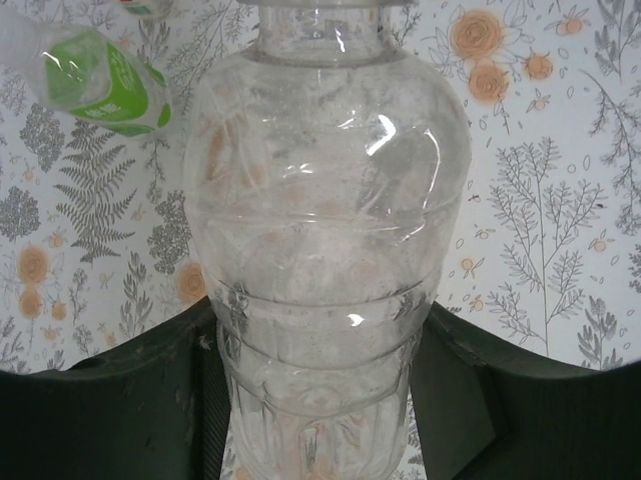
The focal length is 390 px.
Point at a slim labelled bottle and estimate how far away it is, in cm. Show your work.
Position in the image: (76, 72)
Edges: (67, 111), (96, 30)
Size in the image = sqrt((96 - 67)**2 + (111 - 30)**2) = 86 px
True size ~ 6.2 cm
Depth = focal length * true size / size in the image = 390 * 6.2 / 86 = 28.1 cm
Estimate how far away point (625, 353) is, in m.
0.290
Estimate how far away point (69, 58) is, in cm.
26.3
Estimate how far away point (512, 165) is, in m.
0.309
